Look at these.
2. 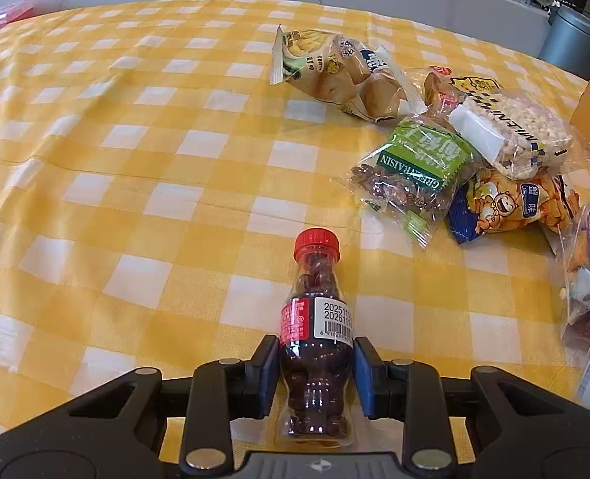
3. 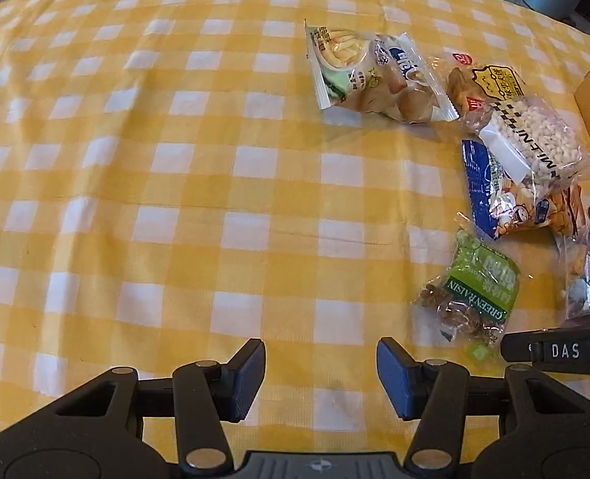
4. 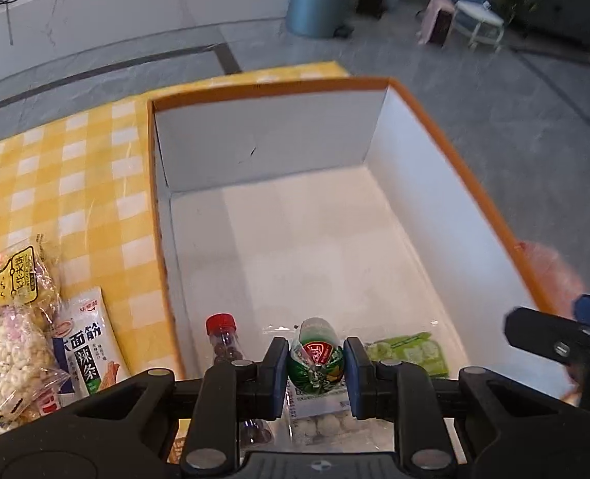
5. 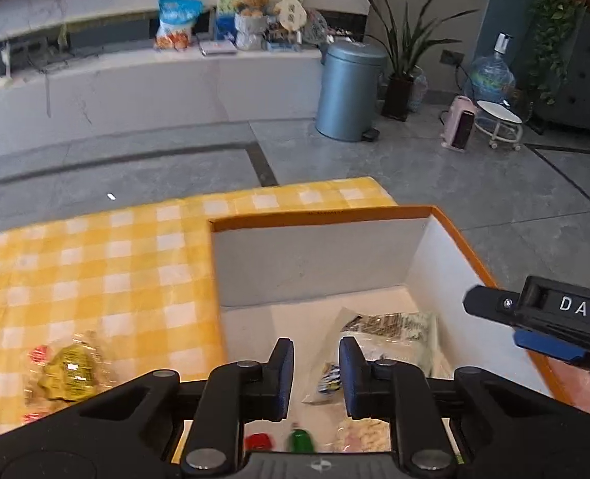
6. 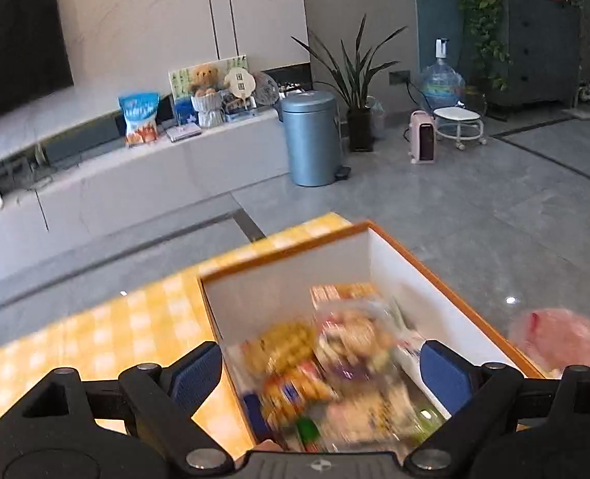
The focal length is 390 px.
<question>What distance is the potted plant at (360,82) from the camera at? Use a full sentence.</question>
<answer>The potted plant at (360,82) is at a depth of 184.2 centimeters.</answer>
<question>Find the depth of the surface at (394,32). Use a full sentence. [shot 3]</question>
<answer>Seen from the camera, the surface at (394,32) lies at a depth of 35.5 centimeters.</answer>
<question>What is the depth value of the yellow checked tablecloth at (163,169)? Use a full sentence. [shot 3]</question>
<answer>The yellow checked tablecloth at (163,169) lies at roughly 27.0 centimeters from the camera.</answer>
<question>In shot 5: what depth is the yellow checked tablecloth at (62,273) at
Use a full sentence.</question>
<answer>Judging by eye, the yellow checked tablecloth at (62,273) is 38.2 centimeters from the camera.</answer>
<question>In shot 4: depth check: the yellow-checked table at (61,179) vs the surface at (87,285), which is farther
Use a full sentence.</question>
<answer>Between the yellow-checked table at (61,179) and the surface at (87,285), the greater distance from the camera belongs to the yellow-checked table at (61,179).</answer>
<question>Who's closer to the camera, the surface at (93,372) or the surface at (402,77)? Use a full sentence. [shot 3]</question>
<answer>Looking at the surface at (93,372) and the surface at (402,77), what sits nearer the lens is the surface at (93,372).</answer>
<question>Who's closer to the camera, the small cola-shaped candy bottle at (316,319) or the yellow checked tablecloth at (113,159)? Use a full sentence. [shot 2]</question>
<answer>Of the small cola-shaped candy bottle at (316,319) and the yellow checked tablecloth at (113,159), the shallower in depth is the small cola-shaped candy bottle.</answer>
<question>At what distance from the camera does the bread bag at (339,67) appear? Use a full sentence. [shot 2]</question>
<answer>Seen from the camera, the bread bag at (339,67) lies at a depth of 25.2 centimeters.</answer>
